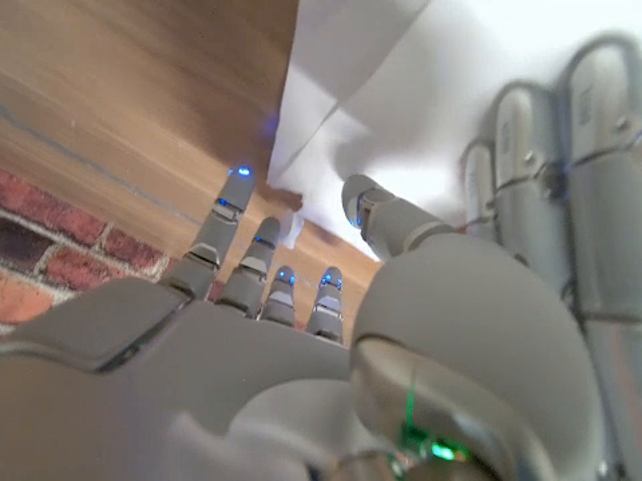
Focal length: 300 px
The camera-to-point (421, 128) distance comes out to 4 inches.
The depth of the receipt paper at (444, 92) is 4 inches.
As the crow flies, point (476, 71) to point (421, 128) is 1 inch.
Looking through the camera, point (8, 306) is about 16 inches away.
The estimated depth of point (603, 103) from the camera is 3 inches.
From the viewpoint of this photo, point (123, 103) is 7 inches away.
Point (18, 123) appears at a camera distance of 10 inches.
